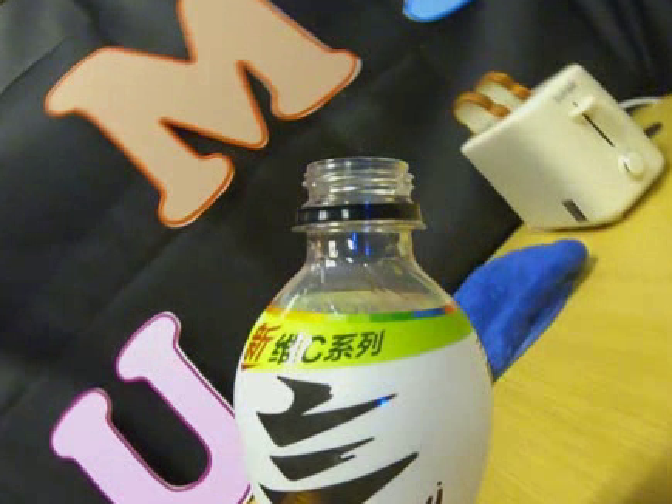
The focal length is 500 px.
Question: Now determine: the point at [499, 33] or the point at [643, 294], which is farther from the camera?
Answer: the point at [499, 33]

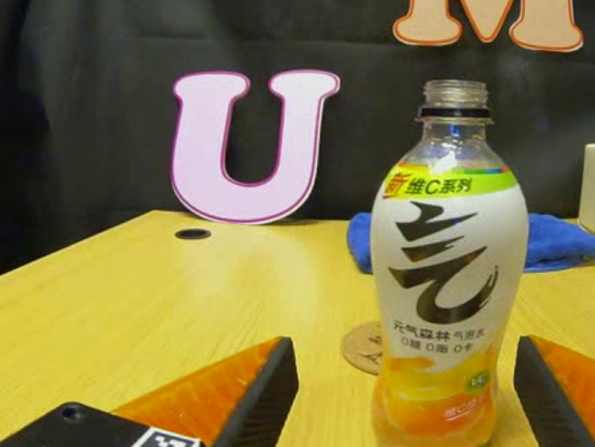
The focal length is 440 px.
Question: Now determine: the point at [432, 68] or the point at [470, 304], which is farther from the camera?
Answer: the point at [432, 68]

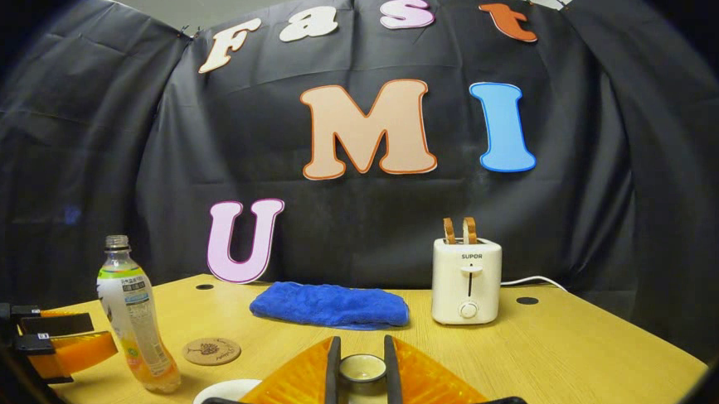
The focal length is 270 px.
Question: Now determine: the point at [367, 55] or the point at [462, 390], which is farther from the camera?
Answer: the point at [367, 55]

